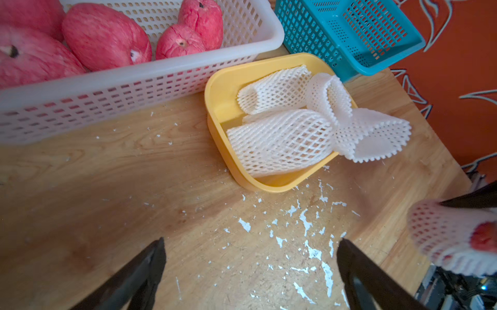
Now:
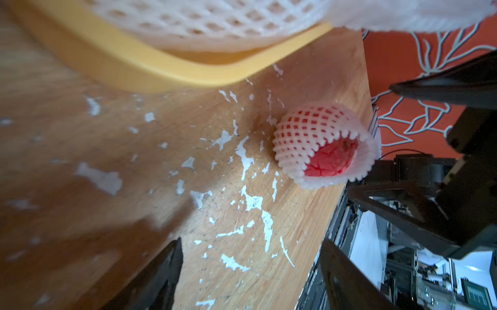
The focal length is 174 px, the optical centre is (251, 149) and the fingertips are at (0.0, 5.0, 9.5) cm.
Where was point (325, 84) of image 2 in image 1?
[374, 166]
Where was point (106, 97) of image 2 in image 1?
[247, 193]
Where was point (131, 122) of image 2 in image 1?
[254, 202]
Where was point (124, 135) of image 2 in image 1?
[251, 207]
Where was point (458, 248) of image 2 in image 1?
out of view
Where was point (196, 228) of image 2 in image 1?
[279, 259]
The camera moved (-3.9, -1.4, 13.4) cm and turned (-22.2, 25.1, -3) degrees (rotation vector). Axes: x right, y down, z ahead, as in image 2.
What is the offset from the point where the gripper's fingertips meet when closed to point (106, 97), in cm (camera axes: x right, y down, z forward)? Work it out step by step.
Match in image 1: (247, 193)
Lens distortion: small
Without the rotation = (247, 193) rotated by (22.2, -25.1, 3) degrees = (164, 122)
Disparity in x = 164 - 106 = 58 px
Pixels from centre = 164 - 251 = -87 px
Depth = (focal length × move right - pixels from centre × move ahead) / disparity = (174 × (-3.9) - (-87) × 13.4) / 58 = (-678.6 - (-1165.8)) / 58 = 487.2 / 58 = 8.4 cm
Right of the camera = (x - centre x) × depth / focal length = (106 - 251) × 8.4 / 174 = -7.0 cm
Down from the camera = (y - centre y) × depth / focal length = (97 - 149) × 8.4 / 174 = -2.5 cm
From the fingertips = (right, down, depth) - fingertips = (-7.0, -2.5, 8.4) - (0.0, 5.0, 9.5) = (-7.0, -7.5, -1.1) cm
If I closed now, would that point be between the fingertips? no
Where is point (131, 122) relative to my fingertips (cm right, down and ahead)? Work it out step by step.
Match in image 1: (254, 202)
Lens distortion: small
Without the rotation = (254, 202) rotated by (22.2, -25.1, 3) degrees = (173, 132)
Disparity in x = 173 - 131 = 42 px
Pixels from centre = 173 - 251 = -78 px
Depth = (focal length × move right - pixels from centre × move ahead) / disparity = (174 × (-3.9) - (-78) × 13.4) / 42 = (-678.6 - (-1045.2)) / 42 = 366.6 / 42 = 8.7 cm
Right of the camera = (x - centre x) × depth / focal length = (131 - 251) × 8.7 / 174 = -6.0 cm
Down from the camera = (y - centre y) × depth / focal length = (122 - 149) × 8.7 / 174 = -1.3 cm
From the fingertips = (right, down, depth) - fingertips = (-6.0, -1.3, 8.7) - (0.0, 5.0, 9.5) = (-6.0, -6.3, -0.8) cm
If I closed now, would that point be between the fingertips? no
